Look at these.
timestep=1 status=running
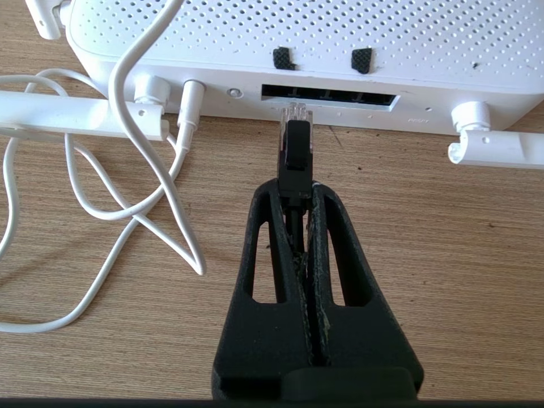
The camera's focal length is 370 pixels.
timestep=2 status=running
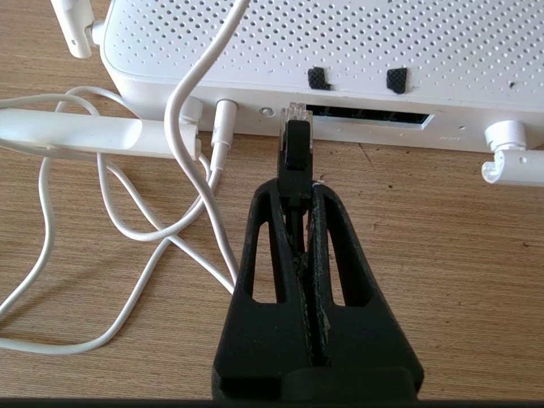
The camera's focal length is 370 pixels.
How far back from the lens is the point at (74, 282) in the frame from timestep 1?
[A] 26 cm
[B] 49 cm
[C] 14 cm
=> C
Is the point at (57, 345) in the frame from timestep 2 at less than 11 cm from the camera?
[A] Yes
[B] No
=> B
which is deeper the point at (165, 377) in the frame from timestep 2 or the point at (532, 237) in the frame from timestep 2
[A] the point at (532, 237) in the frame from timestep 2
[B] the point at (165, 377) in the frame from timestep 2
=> A
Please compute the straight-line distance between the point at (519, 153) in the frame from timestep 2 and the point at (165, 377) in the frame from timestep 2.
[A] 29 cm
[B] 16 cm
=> B
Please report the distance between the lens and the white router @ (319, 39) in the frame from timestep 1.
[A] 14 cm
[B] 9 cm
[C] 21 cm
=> A
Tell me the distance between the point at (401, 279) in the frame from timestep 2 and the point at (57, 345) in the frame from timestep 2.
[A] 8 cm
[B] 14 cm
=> B
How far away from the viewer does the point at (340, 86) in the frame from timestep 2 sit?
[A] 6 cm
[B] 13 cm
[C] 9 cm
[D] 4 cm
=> B
